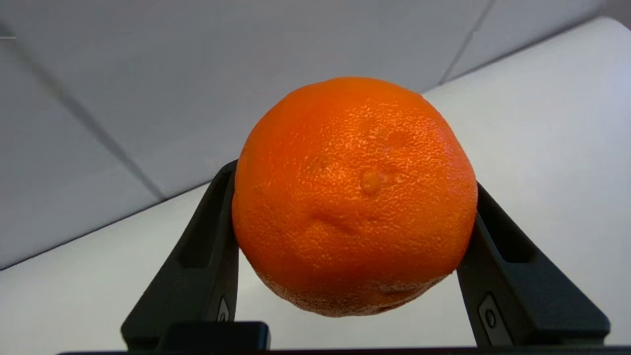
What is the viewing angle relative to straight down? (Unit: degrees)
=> about 26 deg
